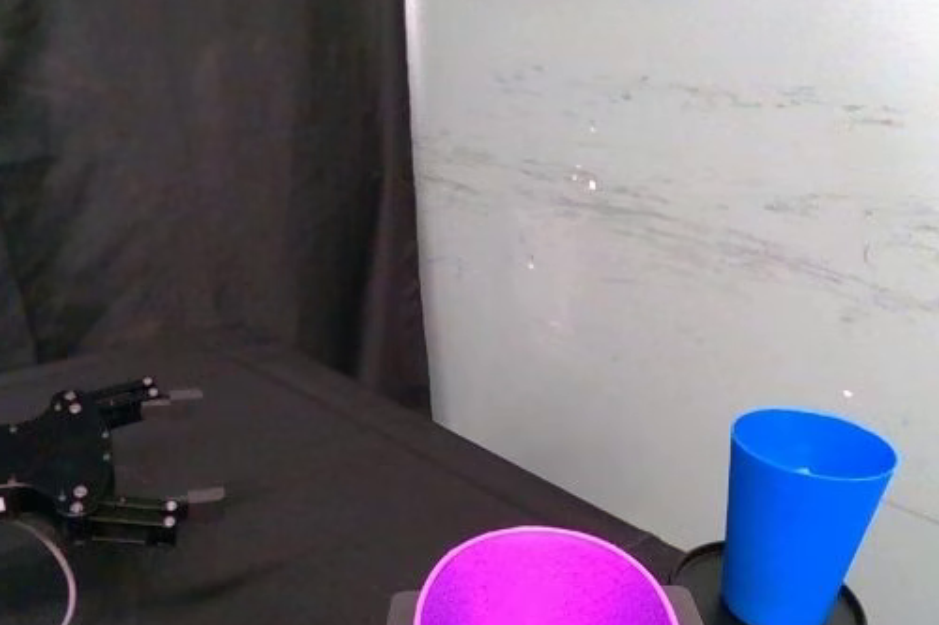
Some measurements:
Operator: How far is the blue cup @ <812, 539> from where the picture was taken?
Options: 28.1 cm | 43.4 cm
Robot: 28.1 cm
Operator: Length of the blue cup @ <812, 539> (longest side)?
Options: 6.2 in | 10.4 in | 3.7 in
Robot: 3.7 in
